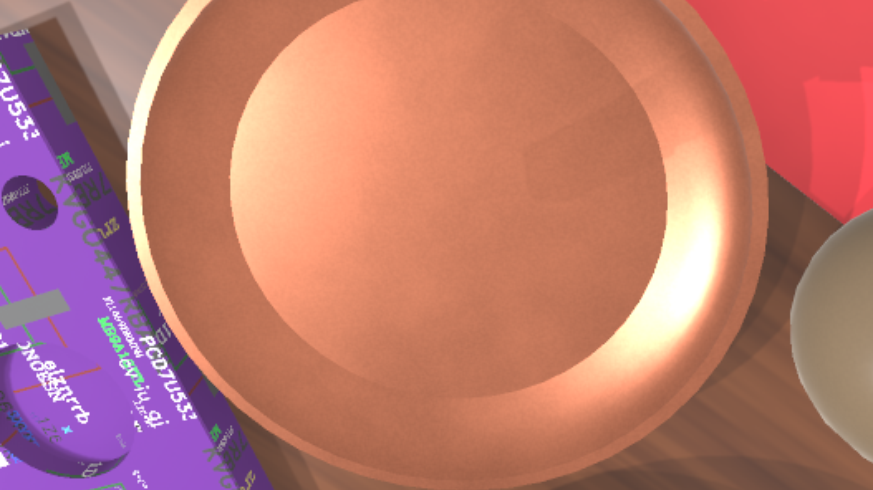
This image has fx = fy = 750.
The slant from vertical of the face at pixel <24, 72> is 0°.
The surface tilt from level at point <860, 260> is 80°.
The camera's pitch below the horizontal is 65°.
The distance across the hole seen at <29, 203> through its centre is 1.4 cm.
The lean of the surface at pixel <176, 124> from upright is 48°.
